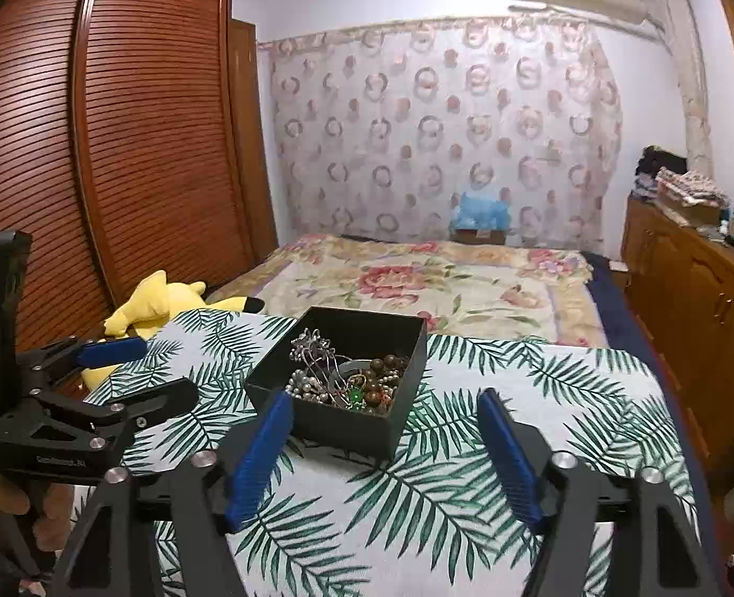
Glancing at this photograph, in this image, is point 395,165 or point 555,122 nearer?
point 555,122

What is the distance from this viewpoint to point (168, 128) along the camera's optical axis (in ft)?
2.94

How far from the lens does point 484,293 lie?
1047mm

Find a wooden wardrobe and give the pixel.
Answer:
(94,140)

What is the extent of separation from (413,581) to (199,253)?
1.28m

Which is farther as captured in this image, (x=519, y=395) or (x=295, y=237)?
(x=295, y=237)

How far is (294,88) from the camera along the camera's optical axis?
192.6 cm

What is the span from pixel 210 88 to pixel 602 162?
2.12 m

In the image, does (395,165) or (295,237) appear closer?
(395,165)

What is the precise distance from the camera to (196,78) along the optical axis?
0.94 metres

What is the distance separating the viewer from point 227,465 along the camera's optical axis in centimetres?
7.0

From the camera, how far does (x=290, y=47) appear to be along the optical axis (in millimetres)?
1777

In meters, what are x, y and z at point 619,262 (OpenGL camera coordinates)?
(1.652, 0.258, -1.660)

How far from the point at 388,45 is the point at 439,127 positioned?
0.67 metres

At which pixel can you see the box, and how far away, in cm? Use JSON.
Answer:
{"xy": [354, 431], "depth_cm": 22.7}

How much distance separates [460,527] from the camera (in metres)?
0.18

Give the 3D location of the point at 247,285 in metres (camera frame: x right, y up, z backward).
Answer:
(-0.438, 0.049, -1.144)

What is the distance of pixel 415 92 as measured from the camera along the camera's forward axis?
1.73m

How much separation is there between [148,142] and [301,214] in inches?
61.89
